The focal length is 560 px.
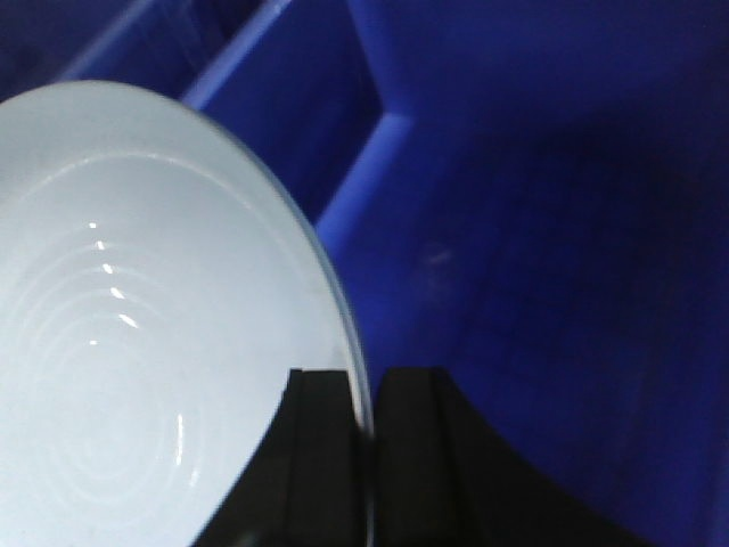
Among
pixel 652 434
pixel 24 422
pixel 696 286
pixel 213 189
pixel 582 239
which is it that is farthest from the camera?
pixel 582 239

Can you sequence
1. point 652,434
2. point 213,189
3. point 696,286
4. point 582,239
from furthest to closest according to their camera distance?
1. point 582,239
2. point 696,286
3. point 652,434
4. point 213,189

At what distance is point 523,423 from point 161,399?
298 millimetres

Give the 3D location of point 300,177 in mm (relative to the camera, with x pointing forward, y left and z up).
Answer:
(495, 56, 68)

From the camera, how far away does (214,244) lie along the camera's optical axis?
0.463 ft

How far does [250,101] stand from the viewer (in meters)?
0.412

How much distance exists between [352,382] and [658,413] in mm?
335

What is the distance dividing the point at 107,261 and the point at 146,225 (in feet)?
0.057

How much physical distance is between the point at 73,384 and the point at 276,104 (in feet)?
1.053

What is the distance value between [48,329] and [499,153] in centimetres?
43.1

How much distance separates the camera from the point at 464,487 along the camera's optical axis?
7.5cm

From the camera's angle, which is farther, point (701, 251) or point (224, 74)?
point (701, 251)

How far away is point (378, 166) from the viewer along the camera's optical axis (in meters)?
0.532

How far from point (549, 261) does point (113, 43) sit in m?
0.382

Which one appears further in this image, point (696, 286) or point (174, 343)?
point (696, 286)

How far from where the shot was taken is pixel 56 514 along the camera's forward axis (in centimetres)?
15.8

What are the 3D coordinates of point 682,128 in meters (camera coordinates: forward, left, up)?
(0.430, -0.240, 0.095)

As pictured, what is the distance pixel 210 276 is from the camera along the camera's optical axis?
5.65 inches

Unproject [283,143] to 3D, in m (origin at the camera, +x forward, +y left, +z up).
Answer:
(0.461, 0.066, 0.091)

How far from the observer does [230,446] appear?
0.462ft

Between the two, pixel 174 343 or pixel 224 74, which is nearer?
pixel 174 343

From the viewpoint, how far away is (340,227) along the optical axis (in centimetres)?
49.9

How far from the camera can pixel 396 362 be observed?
1.393 feet
